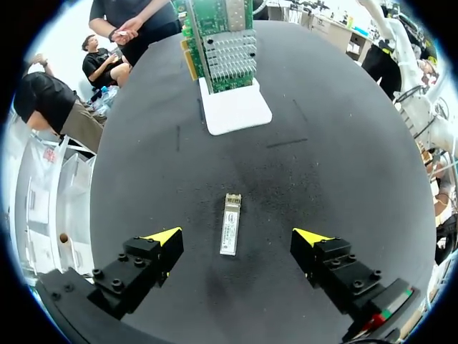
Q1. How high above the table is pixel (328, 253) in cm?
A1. Its height is 7.5 cm.

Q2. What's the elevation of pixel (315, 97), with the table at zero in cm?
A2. It's 0.0 cm up.

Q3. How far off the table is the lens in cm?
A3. The camera is at 14.4 cm.

